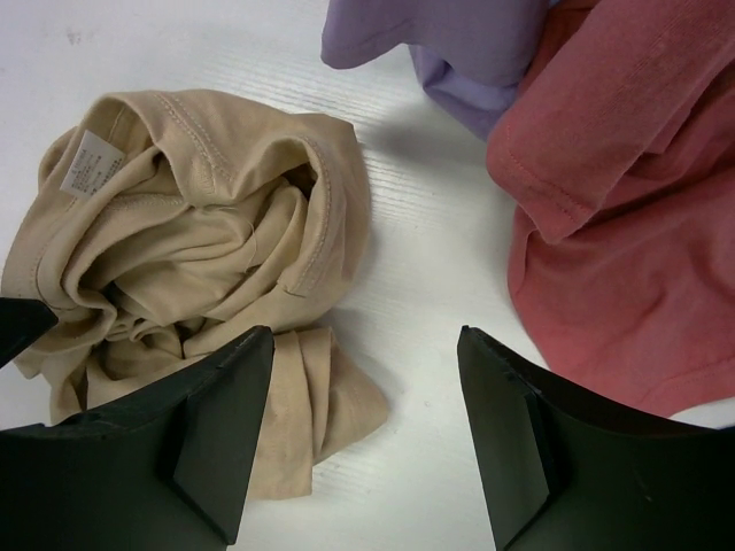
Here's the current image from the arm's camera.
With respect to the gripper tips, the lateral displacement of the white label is 128 millimeters left.
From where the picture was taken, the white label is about 215 millimeters away.
